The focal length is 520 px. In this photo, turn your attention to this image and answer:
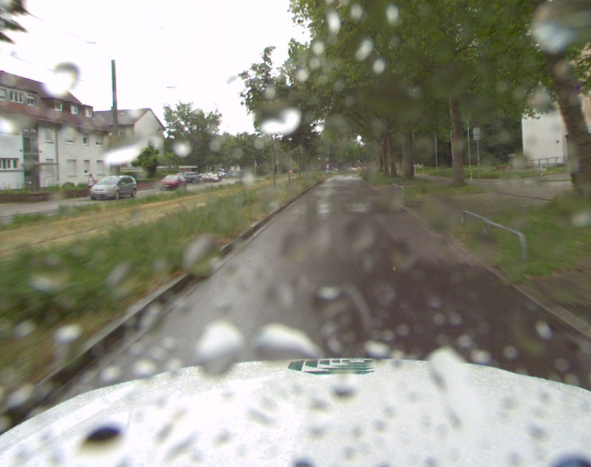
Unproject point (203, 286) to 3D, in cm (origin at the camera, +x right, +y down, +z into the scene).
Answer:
(-124, 68, 726)

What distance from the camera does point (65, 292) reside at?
5411 millimetres

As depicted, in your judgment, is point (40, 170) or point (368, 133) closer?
point (40, 170)

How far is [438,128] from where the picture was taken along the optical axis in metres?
47.7

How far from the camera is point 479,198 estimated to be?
63.9 ft

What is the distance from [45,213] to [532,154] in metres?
64.8

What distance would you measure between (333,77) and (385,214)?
17.2 meters

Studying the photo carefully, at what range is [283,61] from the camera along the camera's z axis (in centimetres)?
3071

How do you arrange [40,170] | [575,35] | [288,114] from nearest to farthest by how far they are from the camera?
1. [575,35]
2. [288,114]
3. [40,170]

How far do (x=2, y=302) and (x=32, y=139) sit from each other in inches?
1689

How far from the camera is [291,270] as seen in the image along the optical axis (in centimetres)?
782

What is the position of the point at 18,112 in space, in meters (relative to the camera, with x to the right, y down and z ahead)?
(-21.14, -9.26, 39.89)

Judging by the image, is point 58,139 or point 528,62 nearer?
point 528,62

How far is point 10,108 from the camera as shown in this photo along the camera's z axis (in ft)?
130

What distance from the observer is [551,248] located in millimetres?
8145

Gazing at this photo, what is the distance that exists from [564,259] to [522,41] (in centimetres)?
1170

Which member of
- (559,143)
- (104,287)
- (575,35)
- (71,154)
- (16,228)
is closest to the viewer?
(104,287)

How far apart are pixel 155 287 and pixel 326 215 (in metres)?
9.86

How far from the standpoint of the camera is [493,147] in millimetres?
73058

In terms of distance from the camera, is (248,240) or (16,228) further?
(16,228)

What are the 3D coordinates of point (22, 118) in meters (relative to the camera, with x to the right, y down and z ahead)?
(-20.81, -8.81, 39.89)

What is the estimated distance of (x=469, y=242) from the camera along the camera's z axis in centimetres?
950

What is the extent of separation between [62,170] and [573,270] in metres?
46.9
